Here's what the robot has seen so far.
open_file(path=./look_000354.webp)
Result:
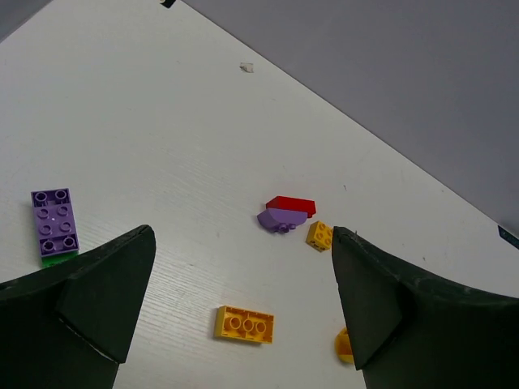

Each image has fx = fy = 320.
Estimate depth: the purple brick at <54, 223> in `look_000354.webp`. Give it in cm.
approx. 29.5cm
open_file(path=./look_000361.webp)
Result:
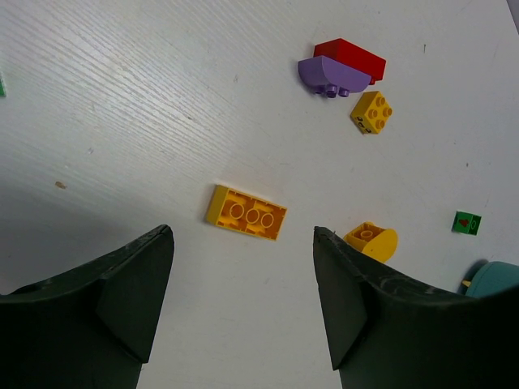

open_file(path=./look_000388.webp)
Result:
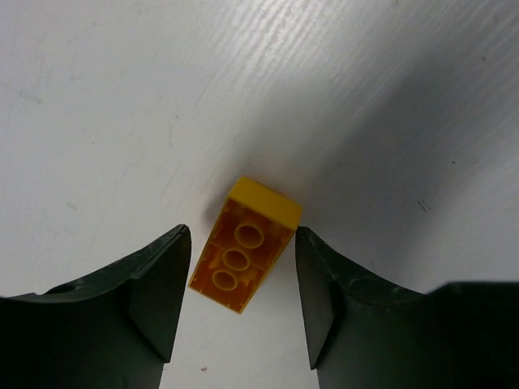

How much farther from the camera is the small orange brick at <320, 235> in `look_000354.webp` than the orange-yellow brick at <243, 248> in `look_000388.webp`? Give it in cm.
31.5cm
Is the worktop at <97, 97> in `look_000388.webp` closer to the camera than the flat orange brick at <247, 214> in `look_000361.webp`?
yep
